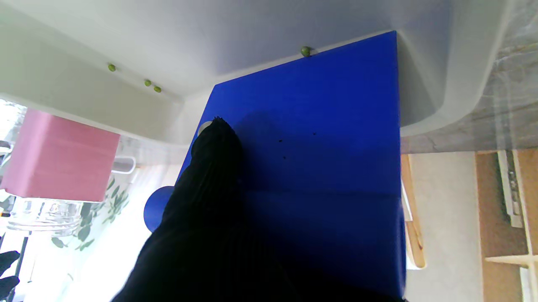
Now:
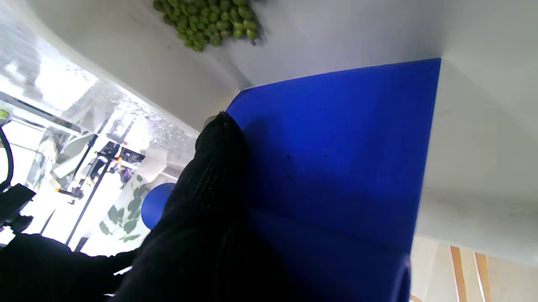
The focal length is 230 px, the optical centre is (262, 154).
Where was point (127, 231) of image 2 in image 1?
[82, 239]
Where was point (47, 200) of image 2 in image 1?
out of view
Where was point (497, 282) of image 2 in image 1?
[422, 188]
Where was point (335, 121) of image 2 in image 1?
moved
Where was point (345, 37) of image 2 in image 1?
out of view
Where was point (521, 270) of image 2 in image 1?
[446, 168]
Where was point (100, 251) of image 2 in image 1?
[57, 266]
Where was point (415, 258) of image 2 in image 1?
hidden
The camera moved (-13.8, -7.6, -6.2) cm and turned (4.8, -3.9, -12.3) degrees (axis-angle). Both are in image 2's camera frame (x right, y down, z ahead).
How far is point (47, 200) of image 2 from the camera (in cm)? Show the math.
In image 1: out of view, so can't triangulate
Depth by eye ≈ 117.3 cm
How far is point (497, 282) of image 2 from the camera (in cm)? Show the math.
In image 1: (422, 188)
Lens distortion: too large to triangulate
Depth by eye ≈ 31.5 cm
